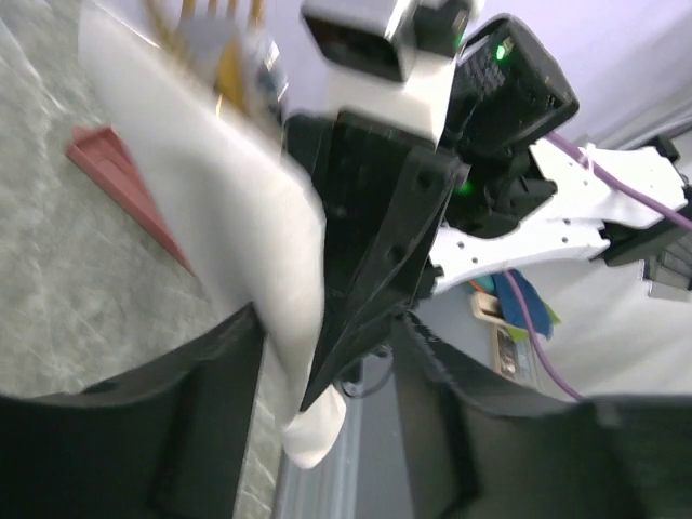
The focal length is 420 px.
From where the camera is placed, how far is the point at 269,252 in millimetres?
119

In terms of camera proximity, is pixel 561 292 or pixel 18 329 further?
pixel 561 292

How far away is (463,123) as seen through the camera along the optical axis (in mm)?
246

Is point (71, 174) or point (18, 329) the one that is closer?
point (18, 329)

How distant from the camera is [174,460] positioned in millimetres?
75

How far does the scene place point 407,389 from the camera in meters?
0.122

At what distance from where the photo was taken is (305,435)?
0.644 feet

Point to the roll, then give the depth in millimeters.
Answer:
(238, 216), 112 millimeters

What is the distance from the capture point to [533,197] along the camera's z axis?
0.311 meters

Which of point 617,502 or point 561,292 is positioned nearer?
point 617,502

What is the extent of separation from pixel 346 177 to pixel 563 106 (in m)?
0.136

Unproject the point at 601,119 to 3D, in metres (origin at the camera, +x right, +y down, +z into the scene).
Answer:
(0.401, -0.222, 0.652)

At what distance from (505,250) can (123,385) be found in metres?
0.419

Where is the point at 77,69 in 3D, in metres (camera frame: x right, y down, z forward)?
(-0.288, -0.208, 0.451)

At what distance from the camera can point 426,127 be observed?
0.184 meters

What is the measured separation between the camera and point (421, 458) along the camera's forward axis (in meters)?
0.099

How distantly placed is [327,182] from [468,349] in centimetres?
61.3

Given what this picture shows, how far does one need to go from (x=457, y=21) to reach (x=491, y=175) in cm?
15.2

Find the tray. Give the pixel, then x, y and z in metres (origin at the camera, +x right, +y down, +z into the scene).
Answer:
(119, 184), at (-0.219, -0.076, 0.410)
